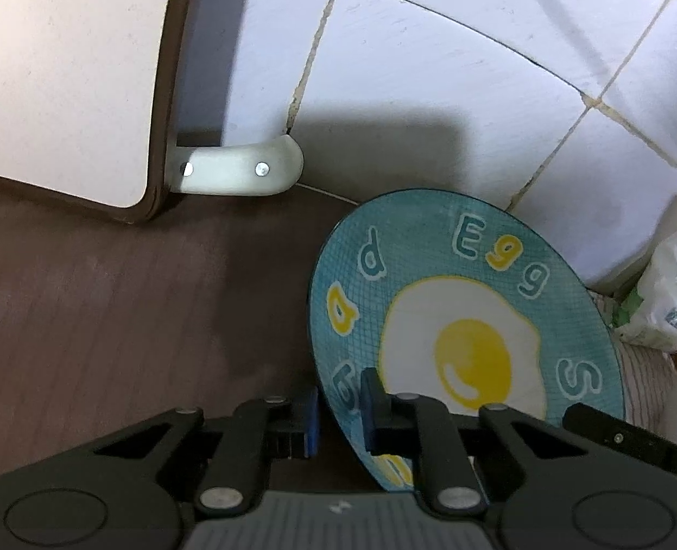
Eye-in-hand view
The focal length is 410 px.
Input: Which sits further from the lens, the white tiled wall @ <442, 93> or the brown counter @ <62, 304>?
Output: The white tiled wall
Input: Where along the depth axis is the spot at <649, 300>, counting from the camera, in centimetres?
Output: Approx. 25.5 cm
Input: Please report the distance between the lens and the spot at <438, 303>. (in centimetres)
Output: Approx. 21.8 cm
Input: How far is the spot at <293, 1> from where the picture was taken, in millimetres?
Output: Approx. 168 mm
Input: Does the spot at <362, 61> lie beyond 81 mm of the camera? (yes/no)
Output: Yes
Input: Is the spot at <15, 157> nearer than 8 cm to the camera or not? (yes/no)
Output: No
